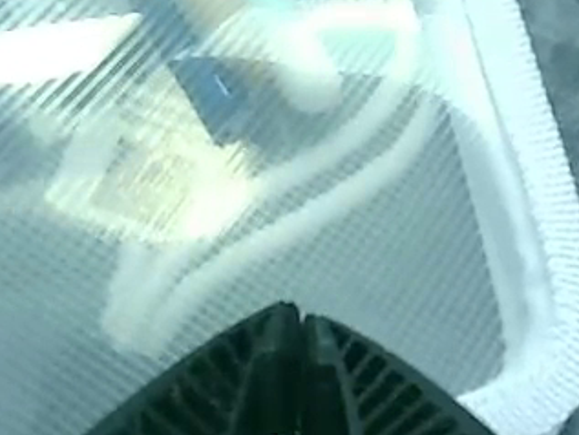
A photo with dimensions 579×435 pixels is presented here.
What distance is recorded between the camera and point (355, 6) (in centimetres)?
15.4

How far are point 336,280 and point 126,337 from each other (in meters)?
0.036

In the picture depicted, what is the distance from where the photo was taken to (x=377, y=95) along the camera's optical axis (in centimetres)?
14.8

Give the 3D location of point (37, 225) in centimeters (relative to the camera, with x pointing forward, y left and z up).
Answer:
(14.6, 4.3, -0.1)

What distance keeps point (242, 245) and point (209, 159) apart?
17mm

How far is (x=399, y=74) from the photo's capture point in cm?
14.9

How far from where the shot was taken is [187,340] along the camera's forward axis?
14.0 cm

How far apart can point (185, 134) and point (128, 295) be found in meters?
0.030

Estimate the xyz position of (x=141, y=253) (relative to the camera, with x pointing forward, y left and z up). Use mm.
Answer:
(143, 25, -6)

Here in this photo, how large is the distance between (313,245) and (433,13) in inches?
1.95

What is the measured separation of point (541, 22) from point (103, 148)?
88mm

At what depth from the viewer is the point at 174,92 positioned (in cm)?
15.1

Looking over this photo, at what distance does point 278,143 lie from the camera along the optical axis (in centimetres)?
14.7

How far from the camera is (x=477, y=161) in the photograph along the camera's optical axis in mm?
143

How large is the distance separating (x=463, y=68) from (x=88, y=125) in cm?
6.8

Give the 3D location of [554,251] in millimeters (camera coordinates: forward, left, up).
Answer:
(132, -43, -6)

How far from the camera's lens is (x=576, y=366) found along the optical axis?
0.128 metres

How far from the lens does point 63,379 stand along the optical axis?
5.48 inches
